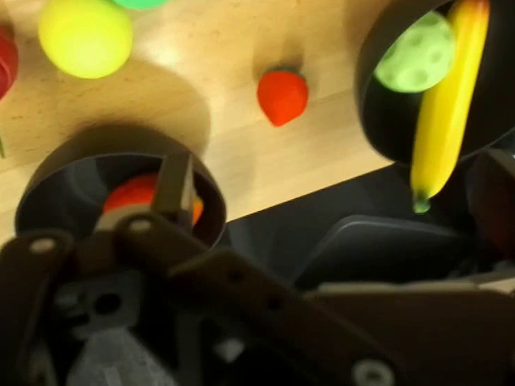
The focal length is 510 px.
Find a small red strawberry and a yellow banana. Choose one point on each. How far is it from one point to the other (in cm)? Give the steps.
Small red strawberry: pixel (283, 97), depth ≈ 40.1 cm
Yellow banana: pixel (448, 106), depth ≈ 40.1 cm
Gap in the image plane ≈ 13.1 cm
Depth gap = 40.1 - 40.1 = 0.0 cm
Straight-line distance = sqrt(gap in the image plane^2 + depth gap^2) = sqrt(13.1^2 + 0.0^2) = 13.1 cm
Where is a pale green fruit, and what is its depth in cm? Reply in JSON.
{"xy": [416, 54], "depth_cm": 35.3}
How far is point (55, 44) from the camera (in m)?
0.314
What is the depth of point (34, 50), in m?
0.367
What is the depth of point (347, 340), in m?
0.074
